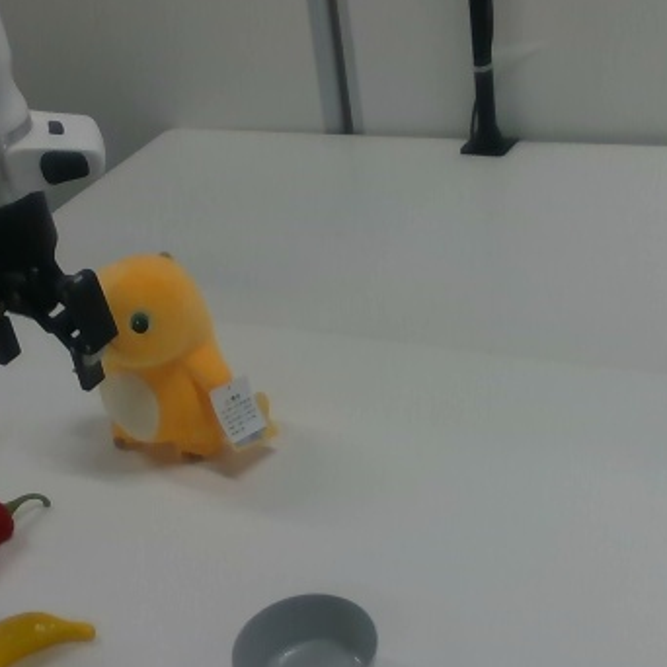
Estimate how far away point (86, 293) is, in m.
0.875
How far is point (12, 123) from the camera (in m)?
0.811
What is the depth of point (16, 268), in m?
0.862
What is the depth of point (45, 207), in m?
0.871
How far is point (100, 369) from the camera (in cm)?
92.8
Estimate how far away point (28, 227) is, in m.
0.854
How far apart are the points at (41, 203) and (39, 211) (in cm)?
0.7
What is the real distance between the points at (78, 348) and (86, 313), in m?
0.036
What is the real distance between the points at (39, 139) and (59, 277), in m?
0.106
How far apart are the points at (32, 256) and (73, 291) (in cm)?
4.0
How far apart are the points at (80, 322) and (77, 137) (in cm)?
13.5
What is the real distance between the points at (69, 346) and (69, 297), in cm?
5.1
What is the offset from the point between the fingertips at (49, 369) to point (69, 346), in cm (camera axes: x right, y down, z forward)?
2.8, -1.7, -5.8
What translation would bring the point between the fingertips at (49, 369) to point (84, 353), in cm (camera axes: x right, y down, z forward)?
3.9, -1.1, -5.3
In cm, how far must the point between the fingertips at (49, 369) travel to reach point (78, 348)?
7.2
